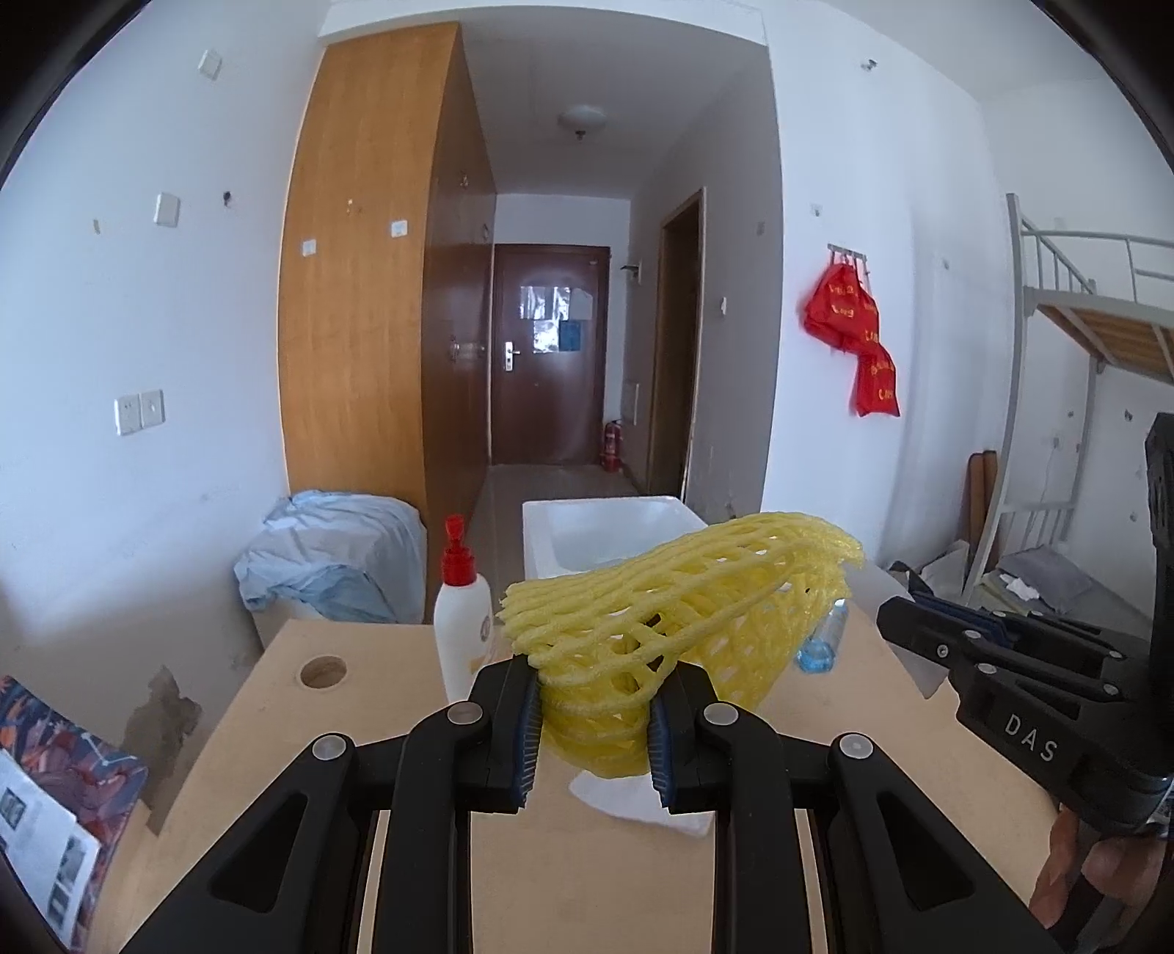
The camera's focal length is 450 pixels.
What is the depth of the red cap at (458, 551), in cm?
35.4
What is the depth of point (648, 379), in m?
3.154
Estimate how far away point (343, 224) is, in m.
1.196
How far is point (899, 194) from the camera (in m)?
1.248
